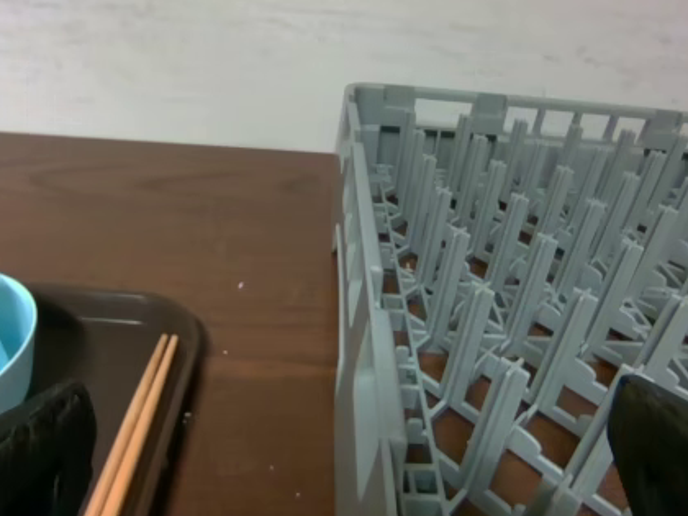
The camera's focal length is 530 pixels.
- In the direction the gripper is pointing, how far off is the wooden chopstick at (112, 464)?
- Looks like 10.9cm.
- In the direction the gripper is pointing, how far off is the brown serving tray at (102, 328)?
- Looks like 21.1cm.
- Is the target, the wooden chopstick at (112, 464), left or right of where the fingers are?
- Left.
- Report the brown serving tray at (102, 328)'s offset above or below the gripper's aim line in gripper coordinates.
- Shift 12.8cm down.
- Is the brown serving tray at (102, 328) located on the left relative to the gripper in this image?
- yes
